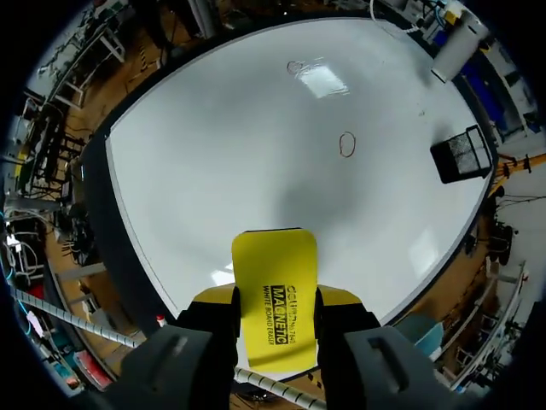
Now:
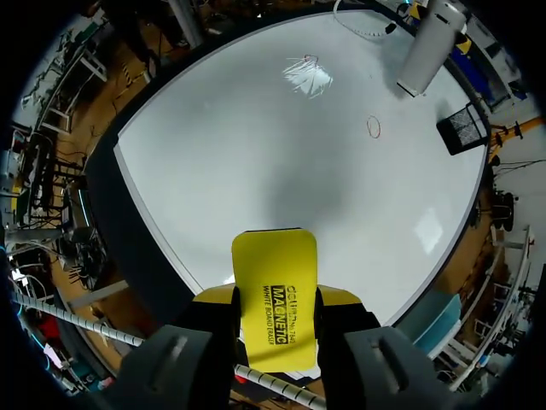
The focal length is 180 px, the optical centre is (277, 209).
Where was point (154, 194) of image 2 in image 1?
[130, 190]
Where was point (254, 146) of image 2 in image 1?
[214, 156]
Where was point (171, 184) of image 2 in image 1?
[143, 183]
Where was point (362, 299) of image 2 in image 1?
hidden
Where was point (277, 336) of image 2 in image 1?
moved
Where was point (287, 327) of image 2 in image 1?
moved
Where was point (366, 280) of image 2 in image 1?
hidden
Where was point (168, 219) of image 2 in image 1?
[137, 215]
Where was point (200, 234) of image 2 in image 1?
[160, 232]
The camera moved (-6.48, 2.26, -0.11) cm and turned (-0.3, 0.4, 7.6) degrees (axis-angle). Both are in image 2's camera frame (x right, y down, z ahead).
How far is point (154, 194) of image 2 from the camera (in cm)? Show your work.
Match in image 1: (130, 190)
Lens distortion: too large to triangulate
Depth by eye ≈ 22.3 cm
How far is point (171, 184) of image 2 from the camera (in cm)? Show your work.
Match in image 1: (143, 183)
Lens distortion: too large to triangulate
Depth by eye ≈ 22.3 cm
